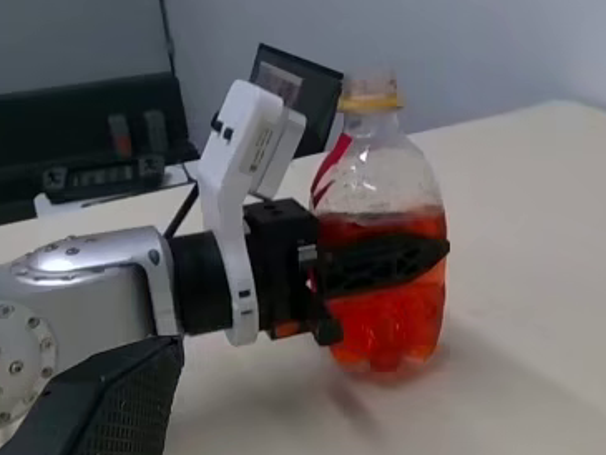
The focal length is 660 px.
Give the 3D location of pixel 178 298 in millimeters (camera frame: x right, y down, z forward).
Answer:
(-56, 32, 298)

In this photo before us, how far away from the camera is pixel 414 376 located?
358 millimetres

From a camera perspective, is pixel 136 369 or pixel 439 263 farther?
pixel 439 263

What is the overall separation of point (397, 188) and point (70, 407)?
0.26m

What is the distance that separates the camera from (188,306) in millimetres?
300

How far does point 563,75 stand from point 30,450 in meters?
0.89

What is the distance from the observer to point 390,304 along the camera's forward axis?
33.5 cm

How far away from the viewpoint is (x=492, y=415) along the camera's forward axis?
322 mm

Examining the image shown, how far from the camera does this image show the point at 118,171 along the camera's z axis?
1.10 meters

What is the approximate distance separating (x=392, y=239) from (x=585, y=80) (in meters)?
0.62

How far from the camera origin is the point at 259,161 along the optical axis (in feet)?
0.97

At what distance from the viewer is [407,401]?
1.112 ft

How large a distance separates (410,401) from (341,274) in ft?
0.28

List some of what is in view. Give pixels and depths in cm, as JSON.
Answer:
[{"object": "bottle", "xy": [394, 322], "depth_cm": 33.9}]

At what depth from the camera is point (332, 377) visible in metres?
0.36

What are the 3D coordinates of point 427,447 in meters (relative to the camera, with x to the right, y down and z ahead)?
(0.061, 0.107, 0.306)

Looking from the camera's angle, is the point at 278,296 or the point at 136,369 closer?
the point at 136,369

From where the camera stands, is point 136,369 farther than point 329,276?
No
